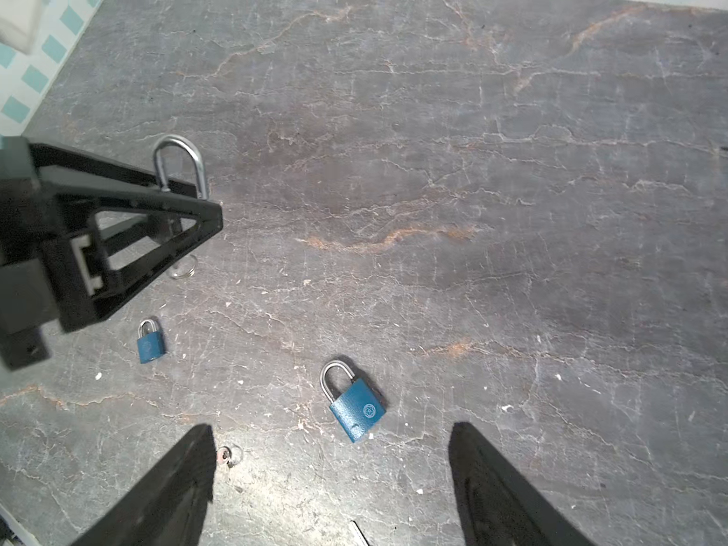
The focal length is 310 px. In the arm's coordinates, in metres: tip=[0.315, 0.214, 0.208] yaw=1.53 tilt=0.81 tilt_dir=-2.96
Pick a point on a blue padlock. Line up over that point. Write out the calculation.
Blue padlock: at (357, 409)
Going straight down, the gripper lands at: (377, 401)
Offset right in the image ≈ -0.017 m
Offset up in the image ≈ -0.006 m
Image right, in the arm's axes = (cos(yaw), sin(yaw)) = (cos(1.53), sin(1.53)) = (0.041, 0.999)
Image up, in the arm's axes = (-sin(yaw), cos(yaw)) = (-0.999, 0.041)
Move = offset right · image right + offset up · image up = -0.017 · (0.041, 0.999) + (-0.006) · (-0.999, 0.041) = (0.005, -0.017) m
New position = tip + move = (0.315, 0.214) + (0.005, -0.017) = (0.320, 0.197) m
Length of the move = √(0.005² + (-0.017)²) = 0.018 m
Lined up already (within 0.02 m)? 0.018 < 0.02, so yes
